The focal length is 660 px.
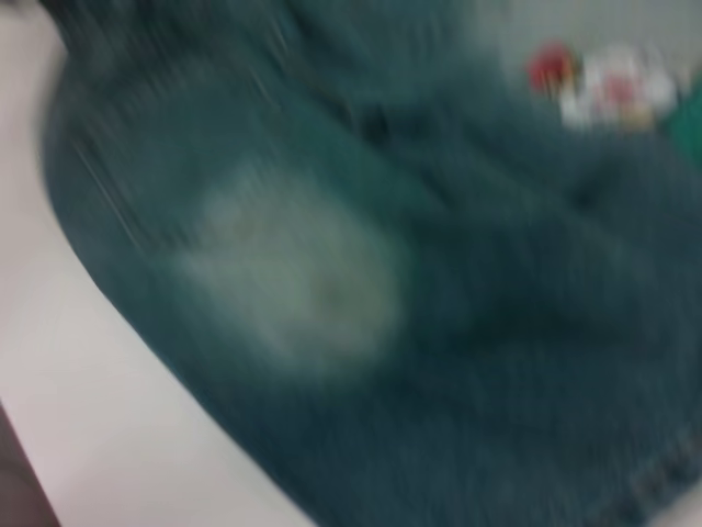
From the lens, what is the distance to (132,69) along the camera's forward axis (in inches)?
18.81

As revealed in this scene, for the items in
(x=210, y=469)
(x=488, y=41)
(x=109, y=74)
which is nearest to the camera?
(x=210, y=469)

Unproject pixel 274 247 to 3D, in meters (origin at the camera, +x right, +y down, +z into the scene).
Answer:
(-0.046, -0.010, 0.363)

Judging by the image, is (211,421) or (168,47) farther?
(168,47)

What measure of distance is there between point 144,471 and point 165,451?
0.52 inches

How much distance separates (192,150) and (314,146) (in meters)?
0.09

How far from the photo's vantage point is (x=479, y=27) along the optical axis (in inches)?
15.57

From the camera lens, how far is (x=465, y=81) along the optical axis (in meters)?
0.38

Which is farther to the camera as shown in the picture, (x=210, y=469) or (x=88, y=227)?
(x=88, y=227)

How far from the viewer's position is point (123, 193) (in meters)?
0.42

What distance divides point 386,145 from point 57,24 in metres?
0.34

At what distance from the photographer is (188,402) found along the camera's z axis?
334mm

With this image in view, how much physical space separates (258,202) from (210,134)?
0.07 meters

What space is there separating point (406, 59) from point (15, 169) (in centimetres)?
28.3

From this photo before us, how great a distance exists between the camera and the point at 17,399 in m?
0.37

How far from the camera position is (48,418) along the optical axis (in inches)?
14.01

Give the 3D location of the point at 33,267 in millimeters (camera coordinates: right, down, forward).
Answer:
(-202, 1, 416)

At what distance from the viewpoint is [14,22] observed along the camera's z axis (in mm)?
572

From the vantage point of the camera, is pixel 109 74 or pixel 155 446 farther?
pixel 109 74

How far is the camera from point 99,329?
375 mm

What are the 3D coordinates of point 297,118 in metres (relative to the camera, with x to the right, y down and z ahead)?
(-0.037, -0.089, 0.403)

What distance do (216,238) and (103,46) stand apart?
220mm

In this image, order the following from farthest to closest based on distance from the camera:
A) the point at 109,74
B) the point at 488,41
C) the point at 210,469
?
the point at 109,74
the point at 488,41
the point at 210,469
